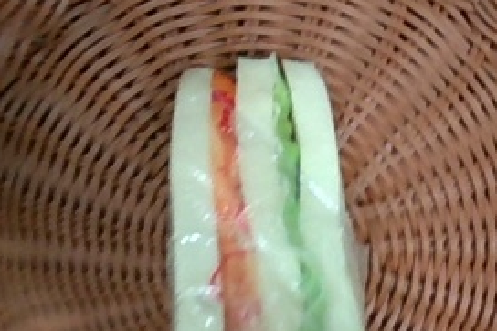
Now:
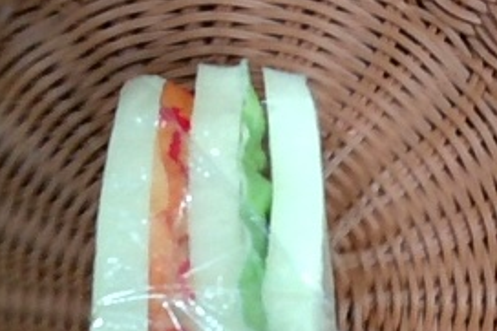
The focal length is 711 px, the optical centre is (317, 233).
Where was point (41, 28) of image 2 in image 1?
[94, 16]
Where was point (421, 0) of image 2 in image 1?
out of view
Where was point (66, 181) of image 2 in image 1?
[120, 150]
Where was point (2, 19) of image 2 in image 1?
[61, 9]
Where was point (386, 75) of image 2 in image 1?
[396, 49]
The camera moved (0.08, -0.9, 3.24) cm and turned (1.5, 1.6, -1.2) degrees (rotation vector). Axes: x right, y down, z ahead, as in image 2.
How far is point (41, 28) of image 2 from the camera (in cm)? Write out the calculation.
Match in image 1: (94, 16)
Lens distortion: small
Without the rotation = (94, 16) rotated by (-1.5, -1.6, 1.2) degrees = (78, 30)
Disparity in x = 78 - 41 = 37 px
Pixels from centre = 78 - 317 = -239 px
Depth = (focal length * move right - pixels from centre * move ahead) / disparity = (711 * 0.08 - (-239) * 3.24) / 37 = (56.88 - (-774.36)) / 37 = 831.24 / 37 = 22.5 cm
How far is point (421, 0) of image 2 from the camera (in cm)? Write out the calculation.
Match in image 1: out of view, so can't triangulate
Depth by eye ~ 21.7 cm
